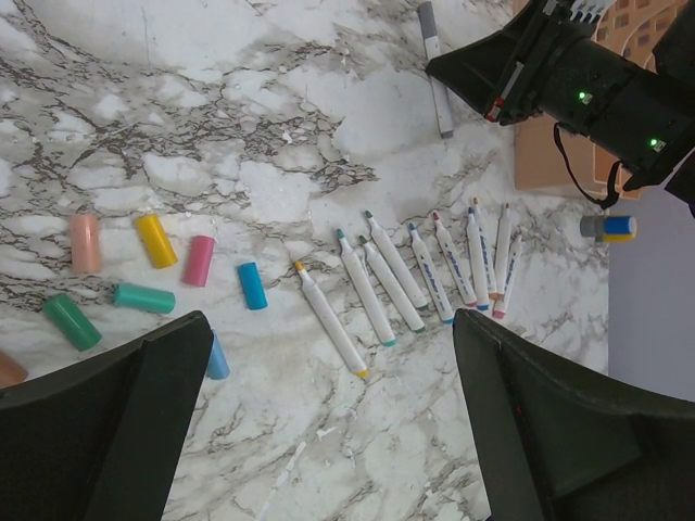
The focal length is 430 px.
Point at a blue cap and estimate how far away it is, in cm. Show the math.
Location: (252, 284)
Opposite edges: (245, 264), (258, 308)
Apparent size = √((258 − 245)² + (308 − 264)²) = 46 px
True size ≈ 3.0 cm
Depth = focal length × true size / apparent size = 430 × 3.0 / 46 = 28.0 cm
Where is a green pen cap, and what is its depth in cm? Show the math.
Location: (61, 309)
Opposite edges: (51, 298), (92, 346)
Apparent size = √((92 − 51)² + (346 − 298)²) = 63 px
True size ≈ 3.1 cm
Depth = focal length × true size / apparent size = 430 × 3.1 / 63 = 21.2 cm
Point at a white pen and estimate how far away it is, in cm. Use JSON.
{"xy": [312, 292], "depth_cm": 30.9}
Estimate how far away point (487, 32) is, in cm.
46.3
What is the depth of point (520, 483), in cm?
9.4
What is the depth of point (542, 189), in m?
0.507
